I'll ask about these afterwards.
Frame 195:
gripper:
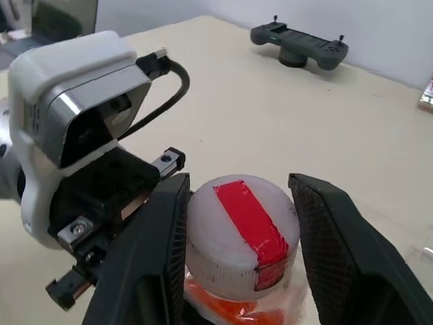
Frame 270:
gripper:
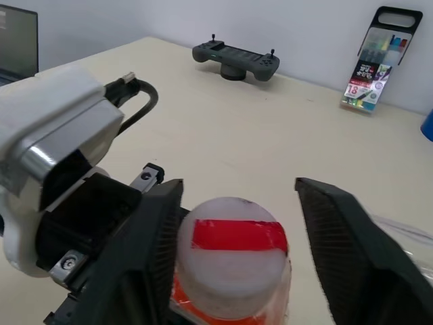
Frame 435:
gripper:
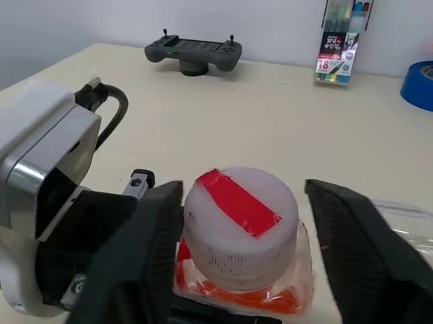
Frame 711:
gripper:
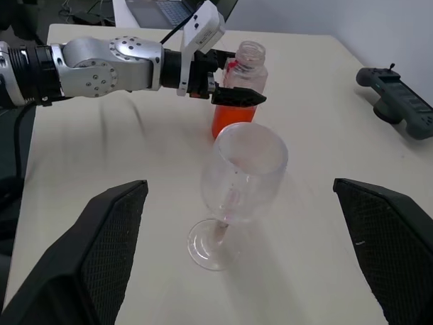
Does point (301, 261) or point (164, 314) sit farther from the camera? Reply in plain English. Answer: It's point (301, 261).
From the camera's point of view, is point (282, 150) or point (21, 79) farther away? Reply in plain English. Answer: It's point (21, 79).
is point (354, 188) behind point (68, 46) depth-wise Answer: no
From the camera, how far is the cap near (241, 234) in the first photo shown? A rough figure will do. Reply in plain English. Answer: Its depth is about 0.09 m.
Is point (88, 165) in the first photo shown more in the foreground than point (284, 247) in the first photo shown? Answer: no
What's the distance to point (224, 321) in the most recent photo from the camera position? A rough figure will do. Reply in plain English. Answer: It's roughly 0.29 m from the lens.
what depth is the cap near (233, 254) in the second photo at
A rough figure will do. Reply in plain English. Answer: Approximately 0.08 m.
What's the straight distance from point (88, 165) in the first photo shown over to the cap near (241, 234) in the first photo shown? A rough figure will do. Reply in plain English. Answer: Around 0.09 m.
